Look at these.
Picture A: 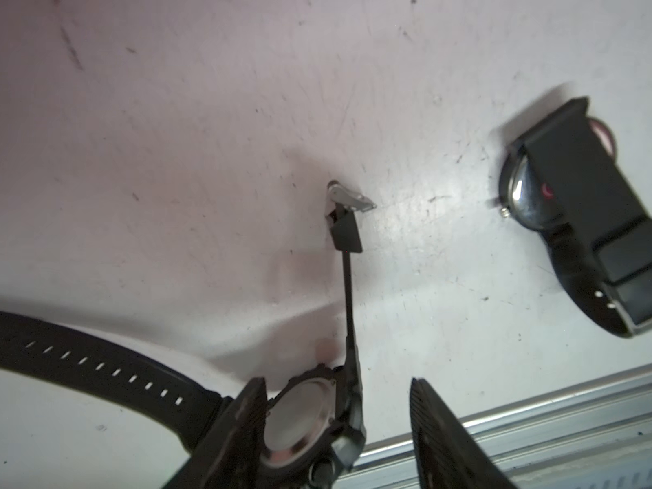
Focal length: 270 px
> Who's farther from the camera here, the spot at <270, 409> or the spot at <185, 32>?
the spot at <270, 409>
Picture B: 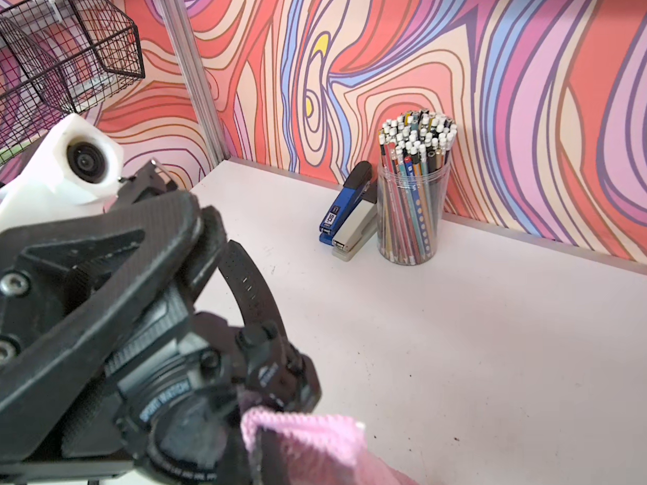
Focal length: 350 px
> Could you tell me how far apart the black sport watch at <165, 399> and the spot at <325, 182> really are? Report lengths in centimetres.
about 67.1 centimetres
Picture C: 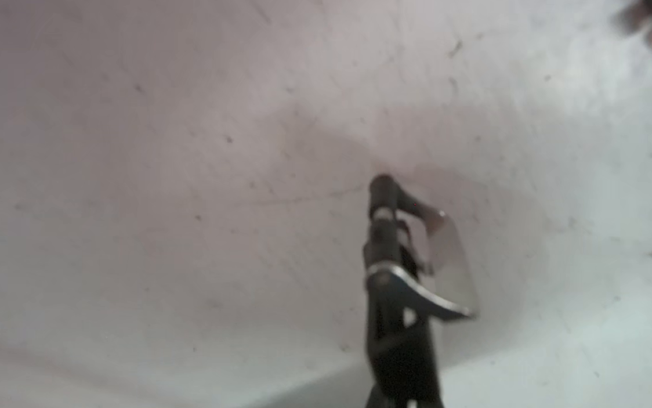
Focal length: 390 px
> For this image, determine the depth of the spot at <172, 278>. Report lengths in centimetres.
about 9.8 centimetres
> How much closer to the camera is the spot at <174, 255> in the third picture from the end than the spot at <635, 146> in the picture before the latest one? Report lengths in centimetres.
36.3 centimetres
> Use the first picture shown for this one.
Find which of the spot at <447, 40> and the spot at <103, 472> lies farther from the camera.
the spot at <103, 472>
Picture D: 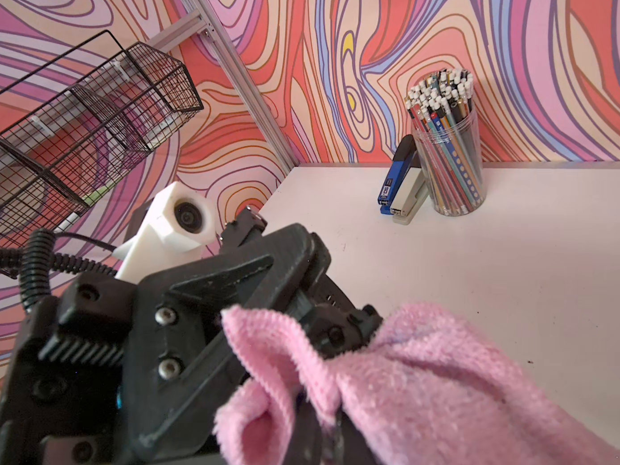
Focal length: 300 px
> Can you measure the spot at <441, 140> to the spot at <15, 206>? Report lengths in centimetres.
about 64.3 centimetres
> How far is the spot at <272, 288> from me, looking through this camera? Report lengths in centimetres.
about 10.8 centimetres
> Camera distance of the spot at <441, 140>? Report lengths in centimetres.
about 38.5 centimetres
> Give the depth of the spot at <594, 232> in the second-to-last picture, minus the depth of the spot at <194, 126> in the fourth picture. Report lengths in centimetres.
-63.1 centimetres
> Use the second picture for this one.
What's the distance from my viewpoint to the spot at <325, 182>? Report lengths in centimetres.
about 73.7 centimetres
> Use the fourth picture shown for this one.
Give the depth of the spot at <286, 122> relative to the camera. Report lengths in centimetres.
about 78.8 centimetres
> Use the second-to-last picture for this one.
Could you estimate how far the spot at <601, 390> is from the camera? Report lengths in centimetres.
about 9.0 centimetres
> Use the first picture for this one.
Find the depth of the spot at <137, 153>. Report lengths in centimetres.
about 9.5 centimetres
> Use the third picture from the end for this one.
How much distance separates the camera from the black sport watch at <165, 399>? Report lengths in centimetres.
about 8.5 centimetres
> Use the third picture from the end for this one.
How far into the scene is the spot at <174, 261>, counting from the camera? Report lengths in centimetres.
about 8.6 centimetres
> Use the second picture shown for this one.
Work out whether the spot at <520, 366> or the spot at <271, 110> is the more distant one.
the spot at <271, 110>
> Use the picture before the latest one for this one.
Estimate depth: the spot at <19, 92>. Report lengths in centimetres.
about 7.9 centimetres
